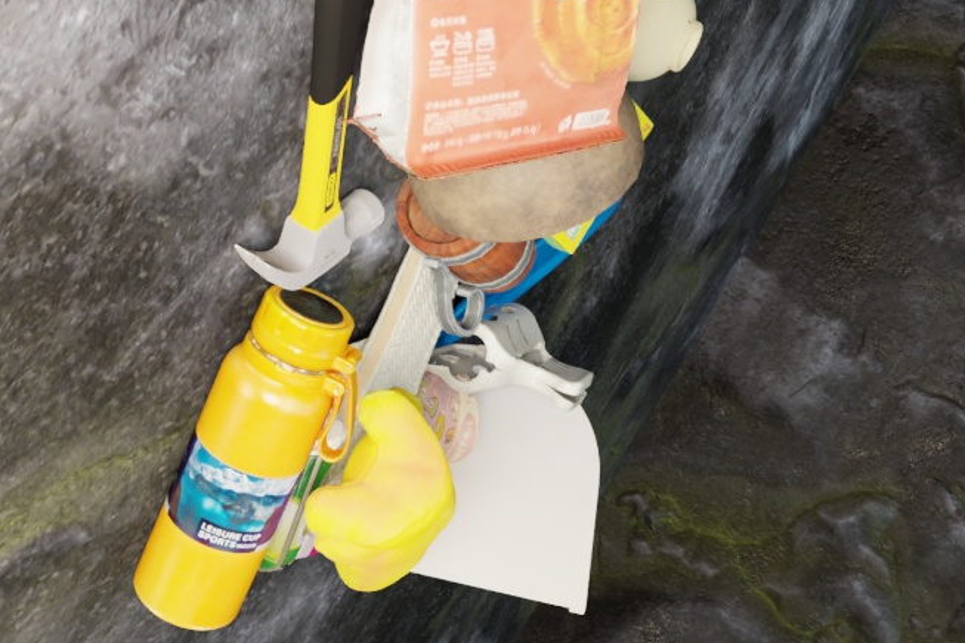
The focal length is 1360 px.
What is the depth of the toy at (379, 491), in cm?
99.6
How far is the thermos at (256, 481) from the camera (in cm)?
89.1
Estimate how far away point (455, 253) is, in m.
0.972
